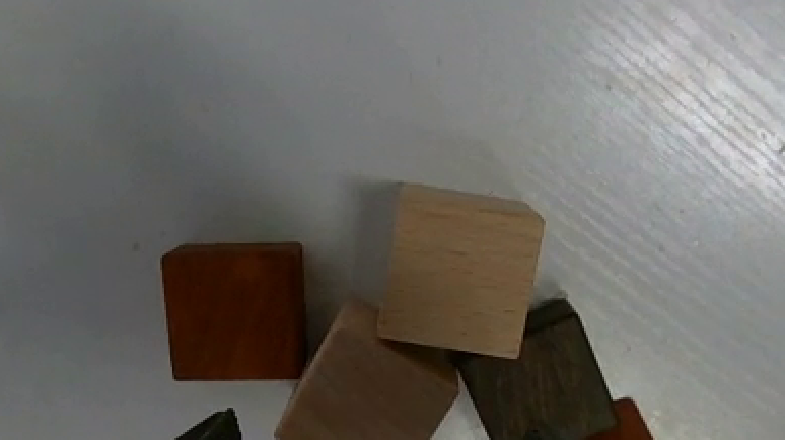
Sliding the warmer tan cube at (368, 398) toward the dark brown block at (538, 384)? Push it right or left, as the camera sees it? right
Suppose the frame gets spun around a half turn. Would the reddish-brown cube at (234, 311) then be to the left or right of the dark brown block at (538, 384)? right
Sliding the reddish-brown cube at (234, 311) straight sideways in the image until it meets the warmer tan cube at (368, 398), which direction would it travel: left or right? right
